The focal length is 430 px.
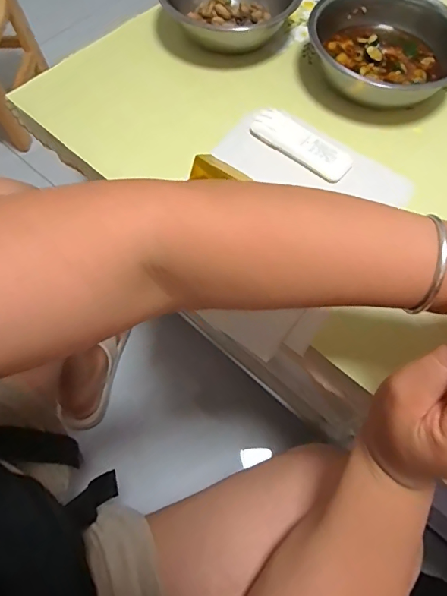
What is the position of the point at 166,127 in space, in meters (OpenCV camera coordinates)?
(-0.076, -0.231, 0.553)

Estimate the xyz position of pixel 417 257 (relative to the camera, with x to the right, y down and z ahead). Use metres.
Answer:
(0.115, -0.025, 0.247)

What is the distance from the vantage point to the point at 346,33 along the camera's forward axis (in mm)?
549

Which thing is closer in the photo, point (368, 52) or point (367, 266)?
point (367, 266)

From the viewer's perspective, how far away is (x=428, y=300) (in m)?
0.257

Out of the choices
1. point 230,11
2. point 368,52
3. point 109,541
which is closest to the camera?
point 109,541

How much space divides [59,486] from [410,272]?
495mm

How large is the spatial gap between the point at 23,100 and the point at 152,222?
0.413m

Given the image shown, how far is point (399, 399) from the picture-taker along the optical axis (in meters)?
0.246

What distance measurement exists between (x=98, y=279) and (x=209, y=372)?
85.8cm

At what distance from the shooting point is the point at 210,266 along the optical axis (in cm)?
24.1

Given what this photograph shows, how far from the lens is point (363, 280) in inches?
9.74

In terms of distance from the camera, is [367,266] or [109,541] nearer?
[367,266]

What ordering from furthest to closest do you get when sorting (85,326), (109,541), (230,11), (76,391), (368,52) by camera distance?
(76,391) > (230,11) > (368,52) > (109,541) > (85,326)

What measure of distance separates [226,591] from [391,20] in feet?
2.164

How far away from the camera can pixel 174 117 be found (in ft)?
1.807

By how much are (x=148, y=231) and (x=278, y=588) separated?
0.250 metres

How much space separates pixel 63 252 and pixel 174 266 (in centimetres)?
5.6

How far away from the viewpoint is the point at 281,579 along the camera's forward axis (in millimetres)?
314

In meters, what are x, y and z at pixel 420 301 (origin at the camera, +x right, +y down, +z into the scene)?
(0.121, 0.001, 0.258)

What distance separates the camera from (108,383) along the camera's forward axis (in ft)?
2.809

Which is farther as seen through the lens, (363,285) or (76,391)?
(76,391)

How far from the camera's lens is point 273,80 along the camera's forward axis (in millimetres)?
543
